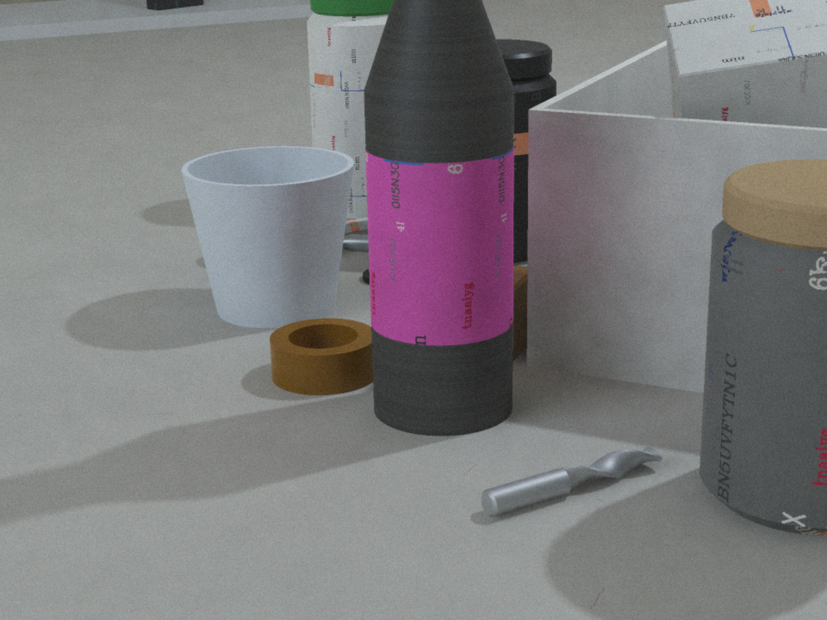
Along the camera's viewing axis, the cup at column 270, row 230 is sixty-seven centimetres out.
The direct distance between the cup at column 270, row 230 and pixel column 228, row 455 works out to fifteen centimetres.
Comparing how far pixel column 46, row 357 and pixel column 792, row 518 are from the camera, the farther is pixel column 46, row 357.
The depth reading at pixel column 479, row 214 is fifty-five centimetres.
